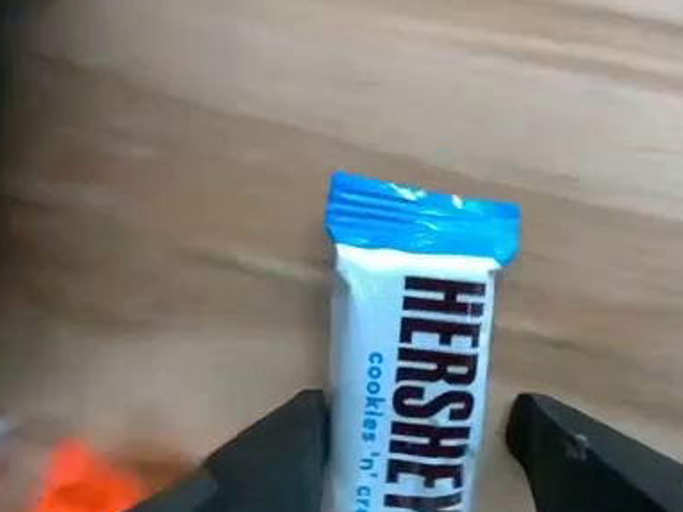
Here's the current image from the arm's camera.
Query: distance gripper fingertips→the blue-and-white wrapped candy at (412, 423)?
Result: 1.8 cm, roughly.
